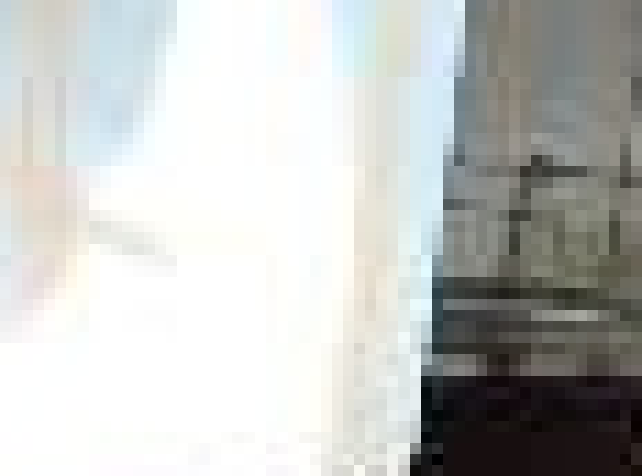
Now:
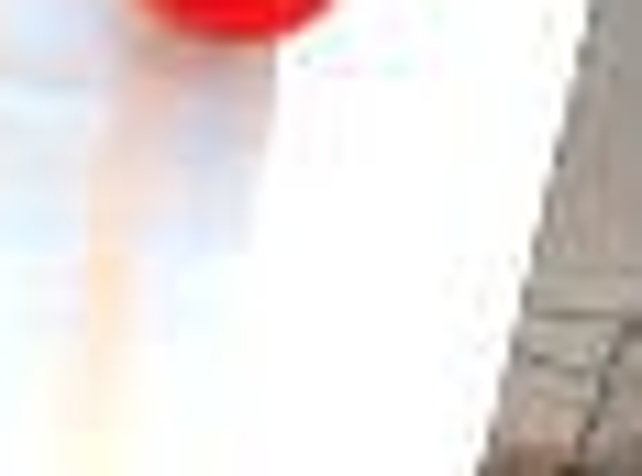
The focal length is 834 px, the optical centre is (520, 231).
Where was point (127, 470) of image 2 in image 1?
[92, 83]
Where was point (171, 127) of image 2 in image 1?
out of view
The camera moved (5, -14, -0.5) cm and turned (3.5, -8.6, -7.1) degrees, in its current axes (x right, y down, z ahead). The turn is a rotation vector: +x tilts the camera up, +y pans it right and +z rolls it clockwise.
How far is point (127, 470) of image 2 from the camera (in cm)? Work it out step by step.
Same point in image 1: (92, 83)
Lens distortion: too large to triangulate
Depth by eye ~ 29.3 cm
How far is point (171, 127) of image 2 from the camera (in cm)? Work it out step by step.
Same point in image 1: out of view, so can't triangulate
Depth by eye ~ 27.4 cm
